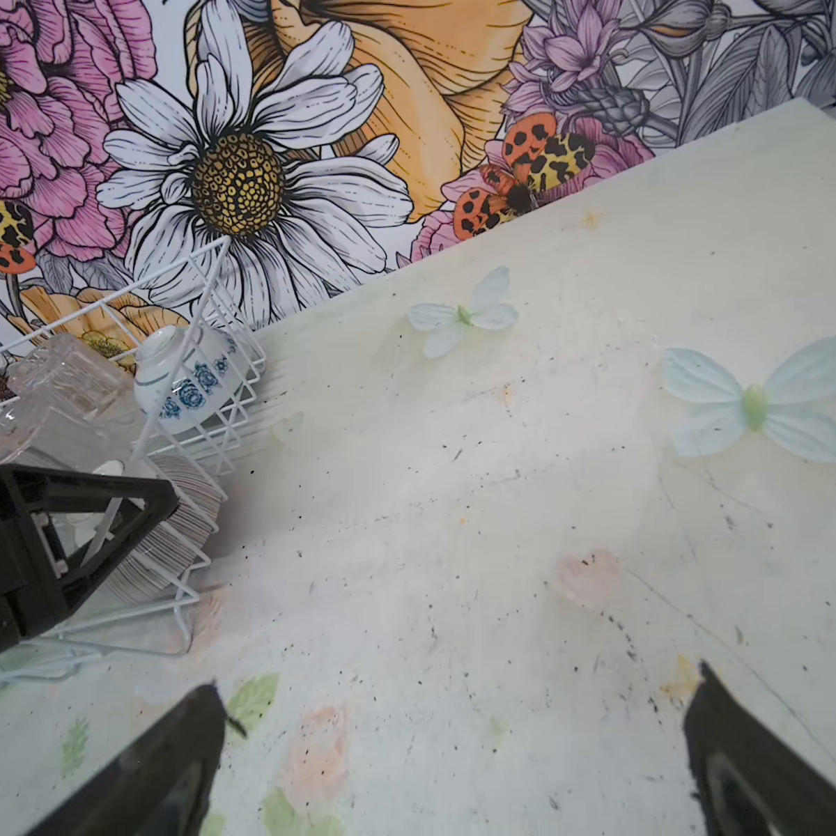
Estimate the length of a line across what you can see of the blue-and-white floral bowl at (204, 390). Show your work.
Real size ≈ 9.6 cm
Opposite edges: (146, 338), (224, 405)
Apparent size = sqrt((224 - 146)^2 + (405 - 338)^2) = 103 px
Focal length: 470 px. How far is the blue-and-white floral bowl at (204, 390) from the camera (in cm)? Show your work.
Depth = focal length * real size / apparent size = 470 * 9.6 / 103 = 43.8 cm
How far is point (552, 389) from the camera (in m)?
0.34
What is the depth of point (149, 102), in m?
0.40
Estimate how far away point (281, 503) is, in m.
0.38
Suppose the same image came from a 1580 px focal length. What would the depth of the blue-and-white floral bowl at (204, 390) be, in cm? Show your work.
Depth = focal length * real size / apparent size = 1580 * 9.6 / 103 = 147.3 cm
